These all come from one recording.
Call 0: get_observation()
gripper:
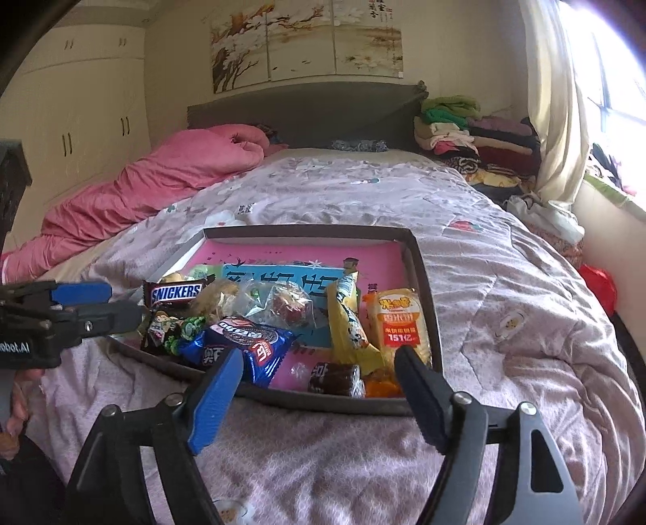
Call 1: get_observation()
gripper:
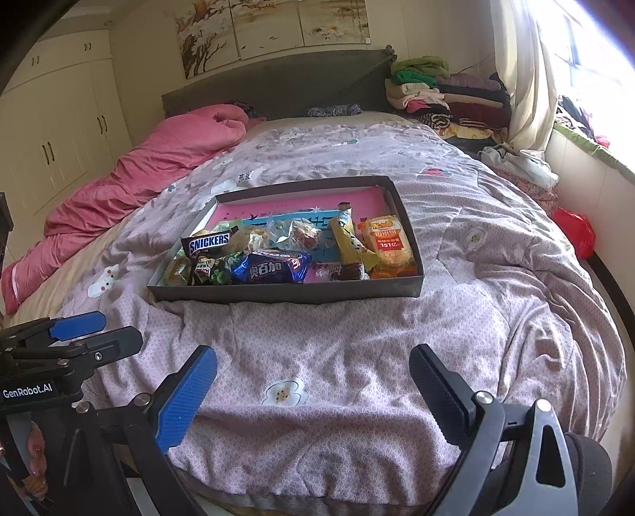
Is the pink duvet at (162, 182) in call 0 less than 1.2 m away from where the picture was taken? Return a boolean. True
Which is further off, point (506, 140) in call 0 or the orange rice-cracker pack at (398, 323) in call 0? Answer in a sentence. I'd go with point (506, 140) in call 0.
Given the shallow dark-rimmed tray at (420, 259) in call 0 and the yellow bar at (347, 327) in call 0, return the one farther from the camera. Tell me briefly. The shallow dark-rimmed tray, by depth.
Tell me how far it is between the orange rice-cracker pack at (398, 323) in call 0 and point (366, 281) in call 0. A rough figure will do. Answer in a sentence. My estimate is 0.09 m.
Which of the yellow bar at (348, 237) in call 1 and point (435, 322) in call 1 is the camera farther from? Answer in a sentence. The yellow bar at (348, 237) in call 1 is further.
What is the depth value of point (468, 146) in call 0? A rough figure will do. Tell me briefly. Maybe 1.21 m.
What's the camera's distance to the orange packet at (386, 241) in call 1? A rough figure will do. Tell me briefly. Around 0.24 m.
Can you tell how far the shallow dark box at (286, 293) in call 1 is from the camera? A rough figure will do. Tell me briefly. 0.22 m, roughly.
